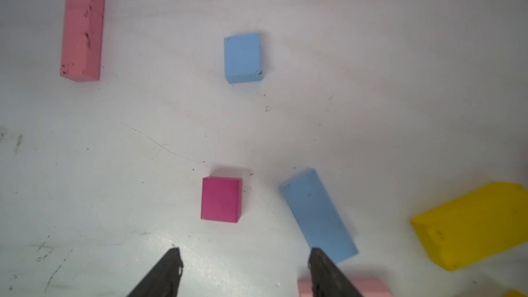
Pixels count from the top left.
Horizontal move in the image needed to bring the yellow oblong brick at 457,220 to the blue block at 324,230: left.
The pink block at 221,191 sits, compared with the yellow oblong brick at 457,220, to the left in the photo.
